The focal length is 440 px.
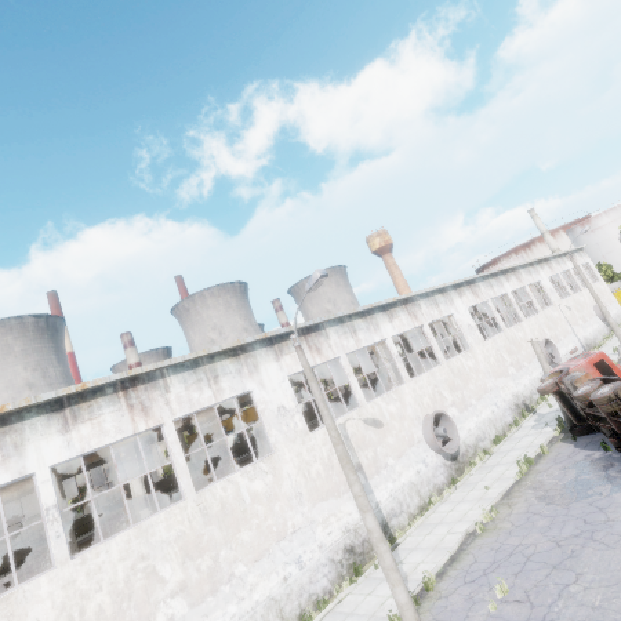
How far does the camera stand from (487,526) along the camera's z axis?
58.9 feet

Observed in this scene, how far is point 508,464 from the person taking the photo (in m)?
23.7

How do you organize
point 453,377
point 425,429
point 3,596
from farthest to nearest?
point 453,377 → point 425,429 → point 3,596

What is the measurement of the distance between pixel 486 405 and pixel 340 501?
46.0 ft

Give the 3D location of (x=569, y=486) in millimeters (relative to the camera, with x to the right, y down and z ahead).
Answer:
(9873, 6672, 18409)

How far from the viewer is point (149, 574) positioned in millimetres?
14024

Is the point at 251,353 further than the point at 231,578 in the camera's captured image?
Yes

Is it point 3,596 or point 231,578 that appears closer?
point 3,596

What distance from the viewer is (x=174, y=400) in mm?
16462

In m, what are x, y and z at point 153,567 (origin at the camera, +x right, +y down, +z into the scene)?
(-4.85, 7.83, 14.16)

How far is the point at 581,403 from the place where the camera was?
1970 cm

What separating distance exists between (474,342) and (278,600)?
69.1 ft

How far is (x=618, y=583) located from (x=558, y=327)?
33.5 m

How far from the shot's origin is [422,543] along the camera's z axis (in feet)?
62.0

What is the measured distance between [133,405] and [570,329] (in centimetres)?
4139

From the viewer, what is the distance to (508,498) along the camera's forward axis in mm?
19618

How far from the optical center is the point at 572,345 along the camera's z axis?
4190 centimetres

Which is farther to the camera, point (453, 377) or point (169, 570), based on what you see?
point (453, 377)

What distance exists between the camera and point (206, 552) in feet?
50.2

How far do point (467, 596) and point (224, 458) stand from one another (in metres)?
25.4

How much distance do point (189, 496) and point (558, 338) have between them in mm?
36180

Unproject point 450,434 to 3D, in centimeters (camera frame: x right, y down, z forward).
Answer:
(752, 662, 2536)

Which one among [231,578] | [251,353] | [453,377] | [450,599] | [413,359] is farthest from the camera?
[413,359]
